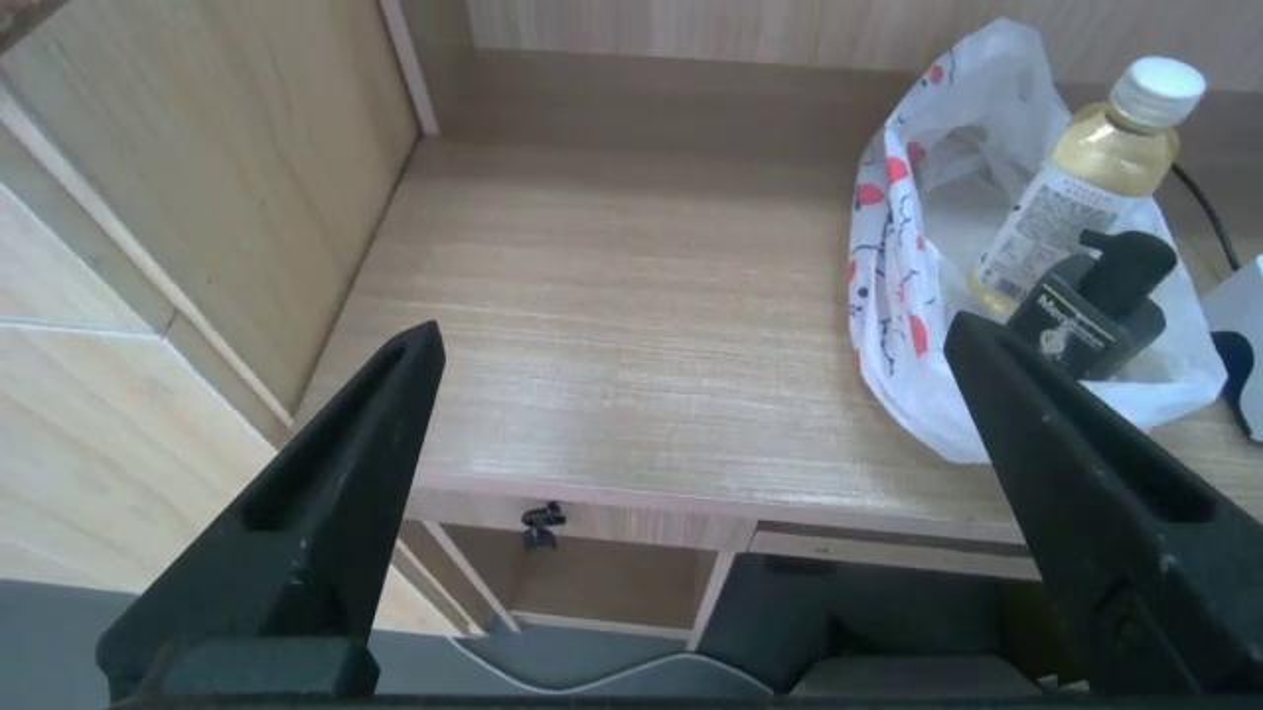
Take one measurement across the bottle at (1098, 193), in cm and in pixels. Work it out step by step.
Real size ≈ 5.1 cm
Edge pixels: (1049, 161), (1126, 212)
Size in the image = √((1126 − 1049)² + (212 − 161)²) = 92 px
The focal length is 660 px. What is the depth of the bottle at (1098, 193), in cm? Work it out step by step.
Depth = focal length × real size ÷ size in the image = 660 × 5.1 ÷ 92 = 36.6 cm
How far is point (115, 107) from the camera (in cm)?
27.8
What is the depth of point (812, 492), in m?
0.395
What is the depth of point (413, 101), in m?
0.550
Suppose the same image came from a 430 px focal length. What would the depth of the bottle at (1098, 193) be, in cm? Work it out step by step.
Depth = focal length × real size ÷ size in the image = 430 × 5.1 ÷ 92 = 23.8 cm
